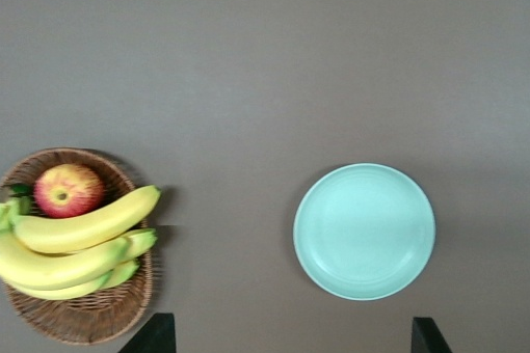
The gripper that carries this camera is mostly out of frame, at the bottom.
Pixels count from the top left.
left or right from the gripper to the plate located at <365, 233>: right
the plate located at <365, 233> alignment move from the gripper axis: right 8 centimeters / down 4 centimeters
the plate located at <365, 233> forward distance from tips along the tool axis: 42 centimeters
